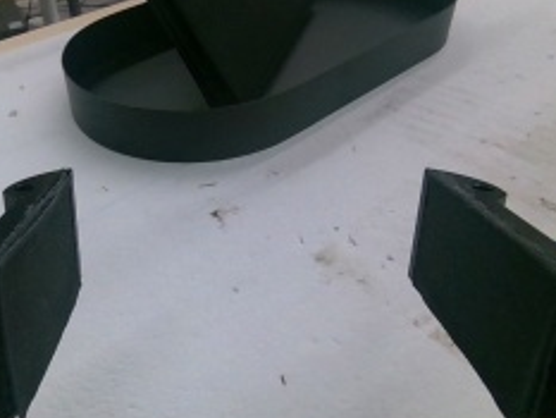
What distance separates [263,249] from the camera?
0.212 metres

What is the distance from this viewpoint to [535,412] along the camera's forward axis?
0.256ft

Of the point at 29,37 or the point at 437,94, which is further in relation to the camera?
the point at 29,37

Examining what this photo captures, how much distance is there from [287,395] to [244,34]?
20.9cm

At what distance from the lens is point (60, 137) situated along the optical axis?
26.9 cm

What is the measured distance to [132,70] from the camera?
330 mm

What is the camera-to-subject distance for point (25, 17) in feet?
6.117

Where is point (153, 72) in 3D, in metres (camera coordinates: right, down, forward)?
(-0.082, -0.089, 0.329)

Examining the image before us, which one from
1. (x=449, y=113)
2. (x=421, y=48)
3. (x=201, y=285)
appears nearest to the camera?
(x=201, y=285)

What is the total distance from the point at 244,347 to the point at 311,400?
0.028 m

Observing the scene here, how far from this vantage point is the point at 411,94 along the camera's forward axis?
1.040 ft

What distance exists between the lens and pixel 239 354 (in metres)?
0.175

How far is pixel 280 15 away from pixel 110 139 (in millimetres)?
161

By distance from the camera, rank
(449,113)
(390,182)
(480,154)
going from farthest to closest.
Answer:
1. (449,113)
2. (480,154)
3. (390,182)

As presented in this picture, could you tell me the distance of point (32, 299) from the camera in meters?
0.078

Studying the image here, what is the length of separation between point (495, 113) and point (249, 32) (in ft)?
0.475

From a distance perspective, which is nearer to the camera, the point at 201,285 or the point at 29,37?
the point at 201,285

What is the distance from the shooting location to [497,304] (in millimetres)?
85

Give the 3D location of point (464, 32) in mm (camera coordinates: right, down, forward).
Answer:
(132, -128, 394)

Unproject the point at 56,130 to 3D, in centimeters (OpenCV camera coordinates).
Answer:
(-12.4, -4.4, 27.5)

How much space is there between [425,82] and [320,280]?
18.1 cm

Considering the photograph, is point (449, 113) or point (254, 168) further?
point (449, 113)

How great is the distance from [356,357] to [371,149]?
0.125 meters
